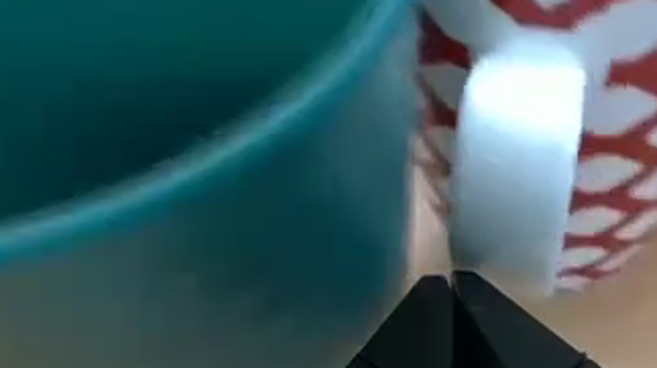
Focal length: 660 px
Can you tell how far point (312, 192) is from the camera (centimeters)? about 7.1 cm
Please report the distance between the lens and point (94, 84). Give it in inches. about 5.1 in
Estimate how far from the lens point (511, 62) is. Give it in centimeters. about 9.9 cm
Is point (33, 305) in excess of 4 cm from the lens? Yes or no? yes
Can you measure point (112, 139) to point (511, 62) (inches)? about 3.2 in
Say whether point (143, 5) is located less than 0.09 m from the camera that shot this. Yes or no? no
